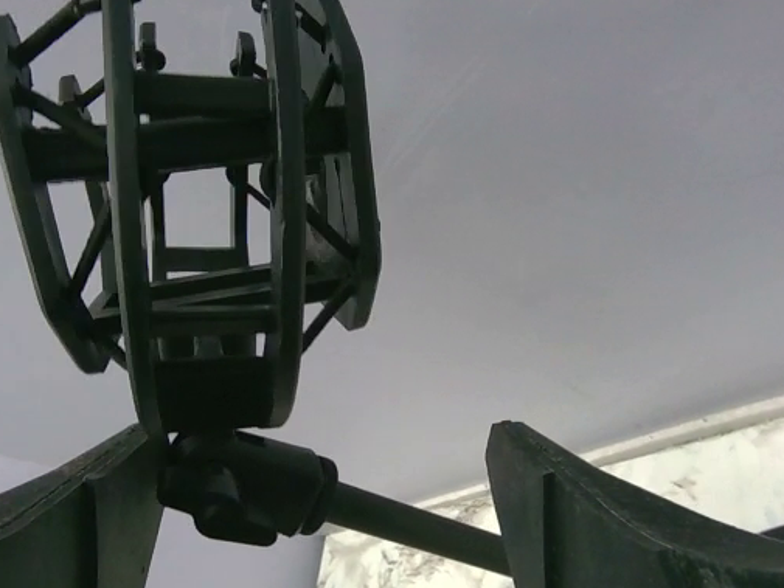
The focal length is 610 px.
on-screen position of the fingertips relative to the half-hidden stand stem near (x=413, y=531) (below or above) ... Above.
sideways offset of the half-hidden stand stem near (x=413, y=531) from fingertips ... 0.022 metres to the right.
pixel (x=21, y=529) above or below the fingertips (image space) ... Below.
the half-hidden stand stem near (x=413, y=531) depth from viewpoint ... 0.169 metres.
